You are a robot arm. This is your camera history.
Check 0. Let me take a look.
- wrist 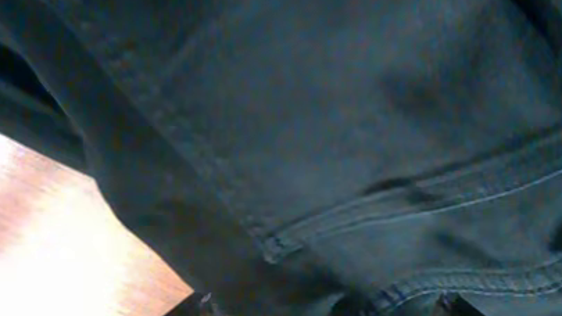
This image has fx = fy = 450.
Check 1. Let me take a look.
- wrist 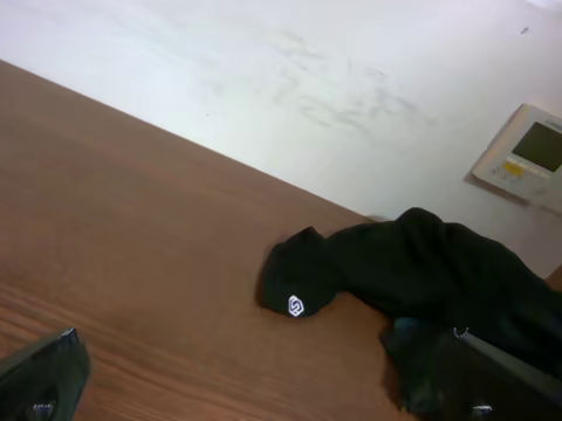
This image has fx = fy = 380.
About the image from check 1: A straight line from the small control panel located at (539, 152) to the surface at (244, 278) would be 526 millimeters long.
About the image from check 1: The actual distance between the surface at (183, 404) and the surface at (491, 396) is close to 223 millimeters.
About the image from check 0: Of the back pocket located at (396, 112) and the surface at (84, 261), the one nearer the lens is the back pocket located at (396, 112).
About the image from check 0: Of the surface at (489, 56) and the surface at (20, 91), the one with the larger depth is the surface at (20, 91).
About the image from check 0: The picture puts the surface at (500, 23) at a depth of 175 millimeters.
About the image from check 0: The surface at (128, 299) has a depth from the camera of 297 millimeters.
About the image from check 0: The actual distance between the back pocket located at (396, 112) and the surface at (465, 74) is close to 34 millimeters.
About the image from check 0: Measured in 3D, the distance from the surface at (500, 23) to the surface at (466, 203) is 81 millimeters.
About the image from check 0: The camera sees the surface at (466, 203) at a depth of 204 millimeters.
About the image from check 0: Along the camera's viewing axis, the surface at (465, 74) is 189 millimeters out.
